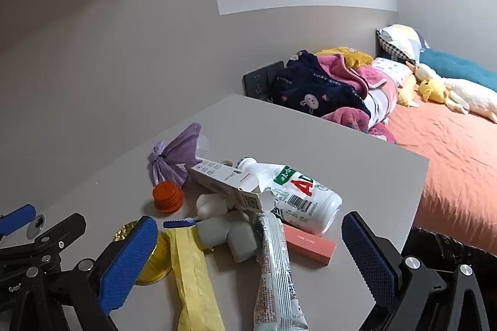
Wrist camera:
Query: When you look at this picture and think about how far things are from the camera, which would you say is nearer, the yellow packet or the white carton?
Result: I'd say the yellow packet.
Query: When you look at this picture and think about how far things are from the camera, which would you say is nearer, the orange cap or the white plastic bottle?
Result: I'd say the white plastic bottle.
Query: Would a 2 inches slot accommodate the white carton widthwise? (Y/N)
Result: Y
